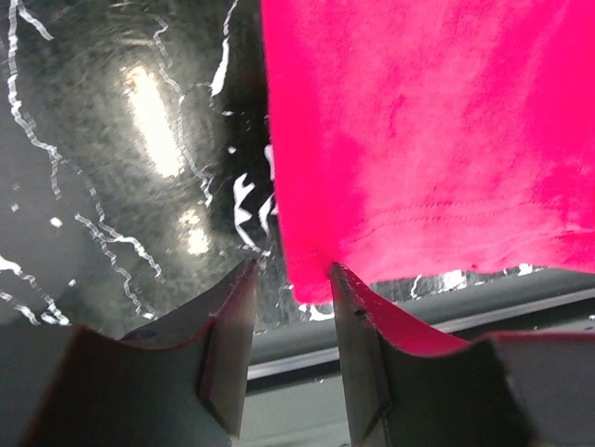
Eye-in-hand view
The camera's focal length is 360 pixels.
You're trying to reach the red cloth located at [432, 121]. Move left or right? right
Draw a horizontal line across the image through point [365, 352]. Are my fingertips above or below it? above
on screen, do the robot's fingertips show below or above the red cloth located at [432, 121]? below
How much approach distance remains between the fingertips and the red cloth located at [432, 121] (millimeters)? 43mm
